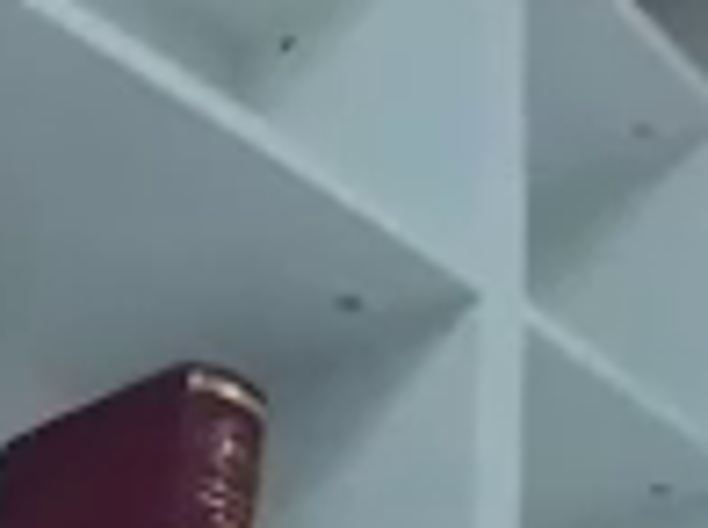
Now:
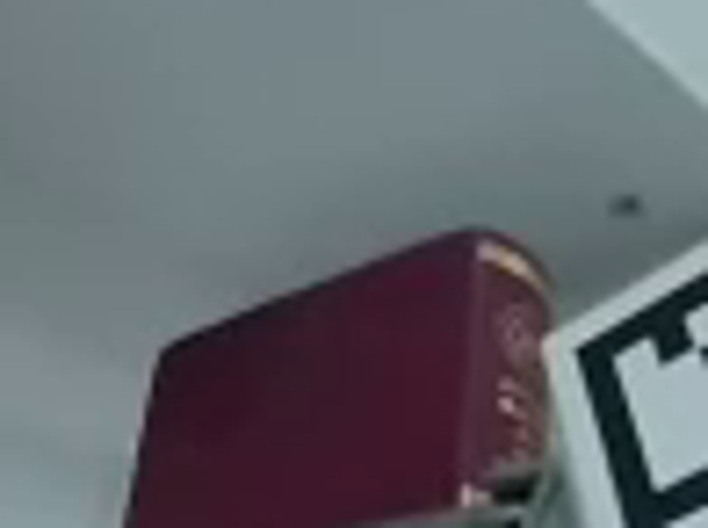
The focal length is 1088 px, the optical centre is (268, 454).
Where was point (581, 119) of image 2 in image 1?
[301, 248]
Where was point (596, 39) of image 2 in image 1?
[302, 194]
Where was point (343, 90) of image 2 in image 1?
[111, 227]
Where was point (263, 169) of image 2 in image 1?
[56, 281]
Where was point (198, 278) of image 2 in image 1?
[12, 359]
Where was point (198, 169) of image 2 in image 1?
[3, 280]
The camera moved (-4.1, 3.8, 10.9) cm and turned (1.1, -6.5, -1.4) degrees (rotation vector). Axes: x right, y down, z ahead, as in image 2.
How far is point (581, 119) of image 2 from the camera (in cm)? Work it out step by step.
In image 1: (301, 248)
Lens distortion: too large to triangulate
Depth ≈ 37.9 cm
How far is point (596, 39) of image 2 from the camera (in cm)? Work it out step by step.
In image 1: (302, 194)
Lens distortion: too large to triangulate
Depth ≈ 34.5 cm
